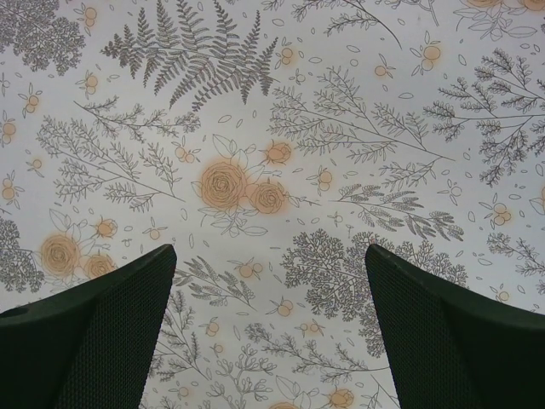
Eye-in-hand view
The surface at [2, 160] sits 31.5 centimeters from the camera.
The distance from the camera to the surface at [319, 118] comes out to 28.0 centimeters.
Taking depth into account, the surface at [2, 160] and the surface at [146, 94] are 15.7 centimeters apart.
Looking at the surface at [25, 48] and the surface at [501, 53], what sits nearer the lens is the surface at [501, 53].
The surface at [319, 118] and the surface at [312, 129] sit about 1.2 centimeters from each other.
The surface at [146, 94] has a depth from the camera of 29.6 centimeters.
